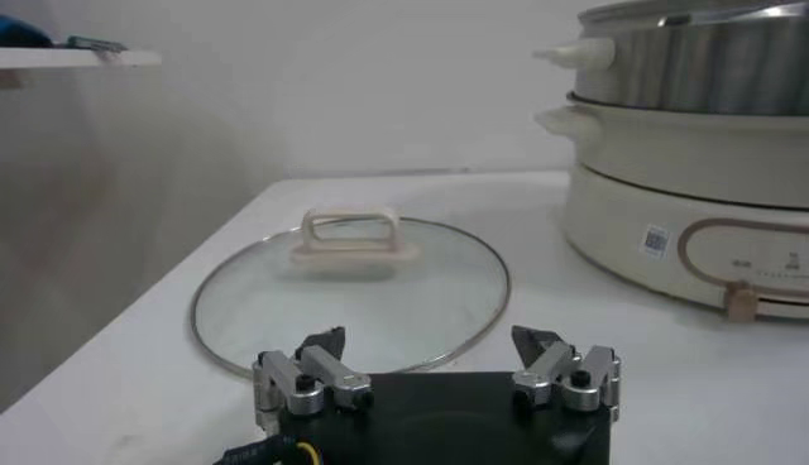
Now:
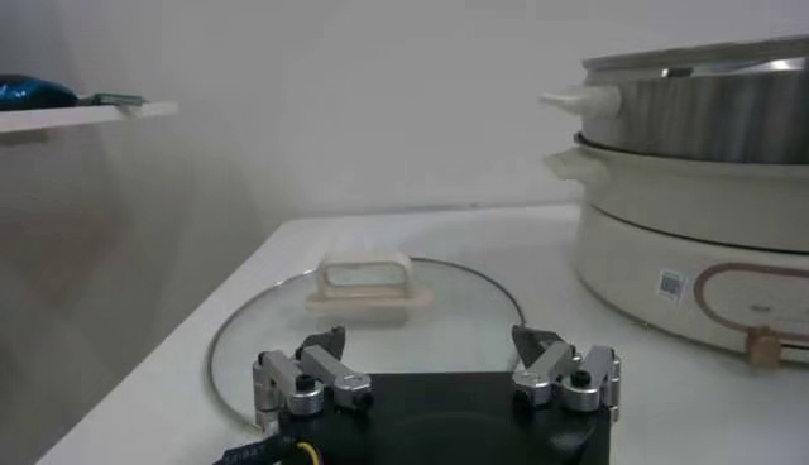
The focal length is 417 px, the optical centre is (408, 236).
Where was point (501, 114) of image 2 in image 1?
[495, 76]
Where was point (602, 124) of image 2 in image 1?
[595, 78]
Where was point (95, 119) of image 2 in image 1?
[71, 63]
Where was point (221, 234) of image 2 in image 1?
[208, 193]
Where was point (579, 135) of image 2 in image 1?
[571, 94]
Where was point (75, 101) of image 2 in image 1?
[48, 44]
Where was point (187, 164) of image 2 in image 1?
[172, 120]
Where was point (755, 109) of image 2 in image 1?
[751, 58]
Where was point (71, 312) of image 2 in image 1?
[55, 271]
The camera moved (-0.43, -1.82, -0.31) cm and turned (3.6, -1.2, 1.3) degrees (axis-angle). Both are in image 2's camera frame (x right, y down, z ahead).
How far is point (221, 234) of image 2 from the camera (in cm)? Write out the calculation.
Match in image 1: (208, 193)
Lens distortion: small
With the camera's turn undone = (208, 193) rotated by (-3.6, 1.2, -1.3) degrees = (219, 224)
Parallax in y = 224 - 234 = -10 px
Pixels from centre = 224 - 236 = -12 px
Depth = (focal length * move down - pixels from centre * move ahead) / parallax = (417 * (-1.82) - (-12) * (-0.31)) / (-10) = (-758.94 - 3.72) / (-10) = -762.66 / (-10) = 76.3 cm
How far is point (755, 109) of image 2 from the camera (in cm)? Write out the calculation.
Match in image 1: (751, 58)
Lens distortion: small
With the camera's turn undone = (751, 58) rotated by (-3.6, 1.2, -1.3) degrees = (753, 78)
Parallax in y = 78 - 109 = -31 px
Pixels from centre = 78 - 236 = -158 px
Depth = (focal length * move down - pixels from centre * move ahead) / parallax = (417 * (-1.82) - (-158) * (-0.31)) / (-31) = (-758.94 - 48.98) / (-31) = -807.92 / (-31) = 26.1 cm
